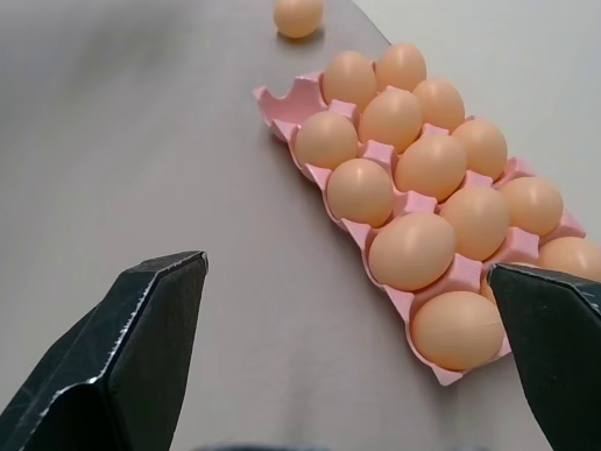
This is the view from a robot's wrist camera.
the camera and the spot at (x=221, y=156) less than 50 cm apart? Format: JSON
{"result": true}
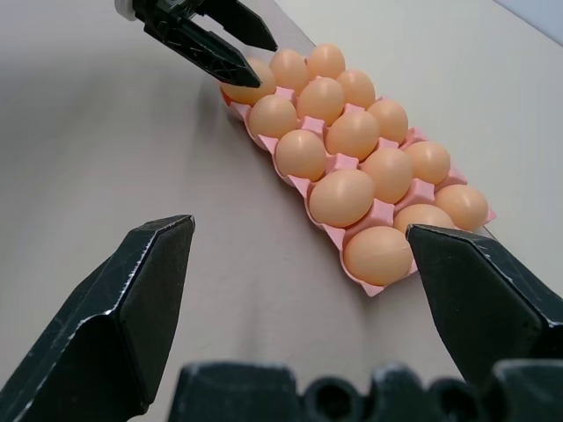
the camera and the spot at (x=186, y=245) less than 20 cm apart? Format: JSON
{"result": true}
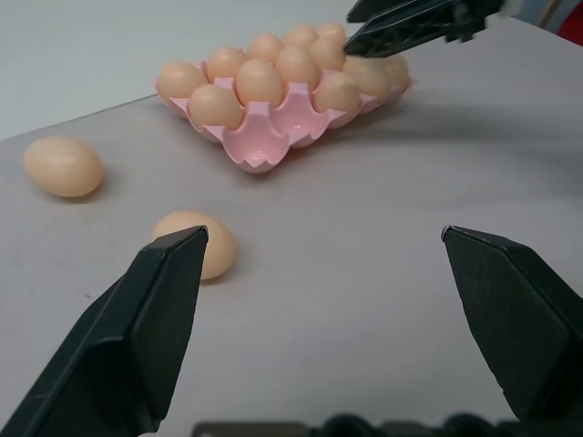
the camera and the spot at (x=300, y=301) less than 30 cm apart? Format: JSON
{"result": true}
